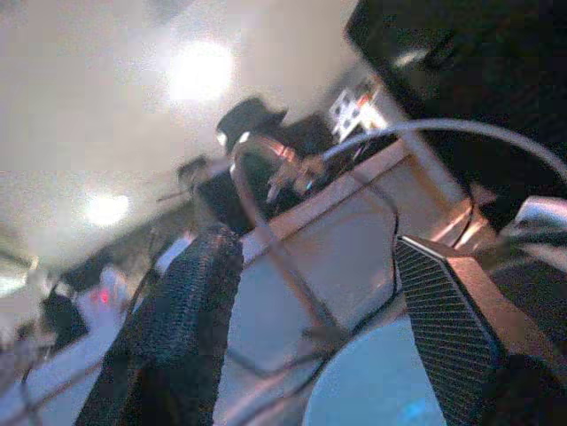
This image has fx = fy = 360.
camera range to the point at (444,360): 3 inches
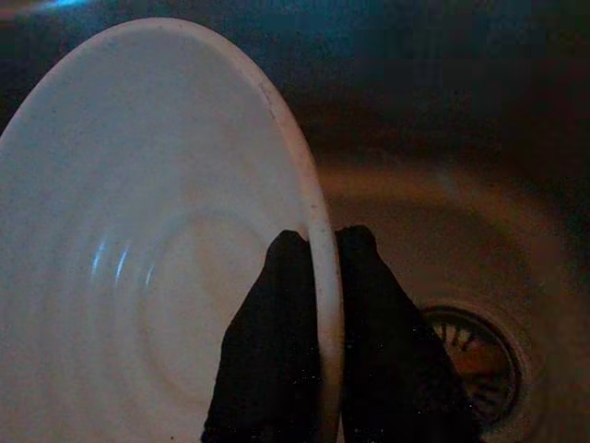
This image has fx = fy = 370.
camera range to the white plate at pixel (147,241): 6 inches
